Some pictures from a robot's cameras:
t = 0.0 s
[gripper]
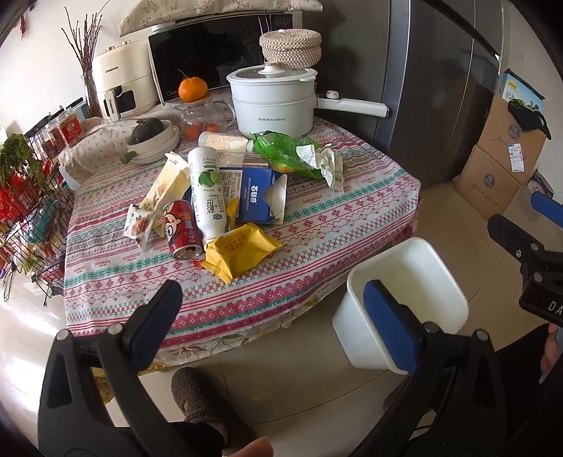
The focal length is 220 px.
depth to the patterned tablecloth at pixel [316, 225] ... 0.36 m
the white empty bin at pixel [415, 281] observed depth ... 0.42 m
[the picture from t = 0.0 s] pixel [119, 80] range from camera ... 0.46 m
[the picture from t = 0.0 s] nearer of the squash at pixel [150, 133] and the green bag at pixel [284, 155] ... the green bag
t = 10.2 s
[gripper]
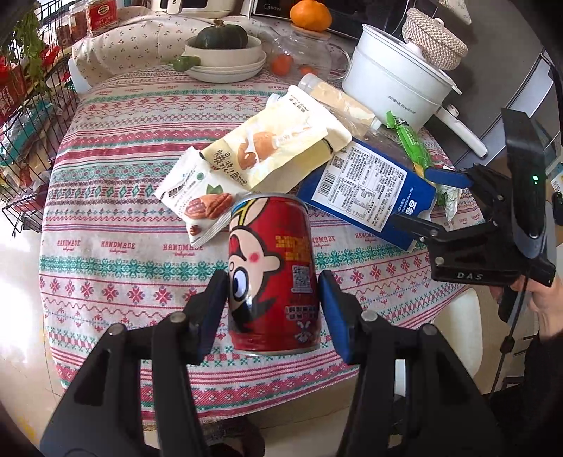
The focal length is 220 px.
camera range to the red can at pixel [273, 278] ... 0.10 m
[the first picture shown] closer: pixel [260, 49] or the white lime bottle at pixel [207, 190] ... the white lime bottle at pixel [207, 190]
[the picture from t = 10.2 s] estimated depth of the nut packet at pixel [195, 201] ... 0.17 m
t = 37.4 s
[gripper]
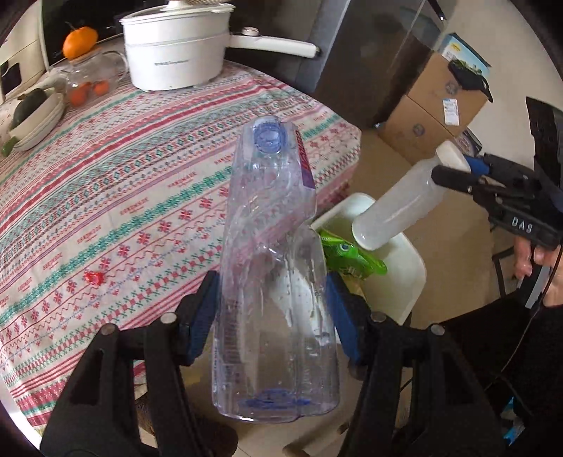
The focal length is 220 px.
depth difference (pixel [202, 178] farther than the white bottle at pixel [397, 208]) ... 0.07 m
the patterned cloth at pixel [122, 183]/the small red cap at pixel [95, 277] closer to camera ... the small red cap
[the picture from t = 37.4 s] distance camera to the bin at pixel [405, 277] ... 0.37 m
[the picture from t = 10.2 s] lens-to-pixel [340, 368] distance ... 0.18 m
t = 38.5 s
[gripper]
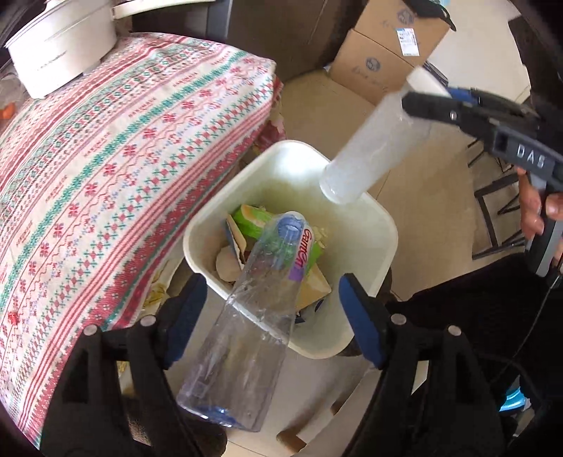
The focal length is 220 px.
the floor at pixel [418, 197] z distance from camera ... 0.70 m
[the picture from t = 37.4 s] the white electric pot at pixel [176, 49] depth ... 0.26 m
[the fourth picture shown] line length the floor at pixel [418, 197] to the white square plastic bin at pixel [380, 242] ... 0.58 m
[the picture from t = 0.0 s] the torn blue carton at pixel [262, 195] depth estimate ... 0.34 m
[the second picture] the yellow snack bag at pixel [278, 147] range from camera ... 0.21 m
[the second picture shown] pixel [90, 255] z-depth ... 0.16 m
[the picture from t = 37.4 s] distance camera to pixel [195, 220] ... 0.23 m
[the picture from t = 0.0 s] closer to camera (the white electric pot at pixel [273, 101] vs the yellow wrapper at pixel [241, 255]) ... the yellow wrapper
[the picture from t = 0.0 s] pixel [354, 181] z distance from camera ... 0.42 m
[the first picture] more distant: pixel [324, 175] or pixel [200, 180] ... pixel [324, 175]
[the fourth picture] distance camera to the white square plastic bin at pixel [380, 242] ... 0.30 m
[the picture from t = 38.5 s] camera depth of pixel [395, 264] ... 0.57 m
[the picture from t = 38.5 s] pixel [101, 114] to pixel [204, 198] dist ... 0.19 m
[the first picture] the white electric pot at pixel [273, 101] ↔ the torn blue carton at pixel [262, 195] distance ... 0.25 m
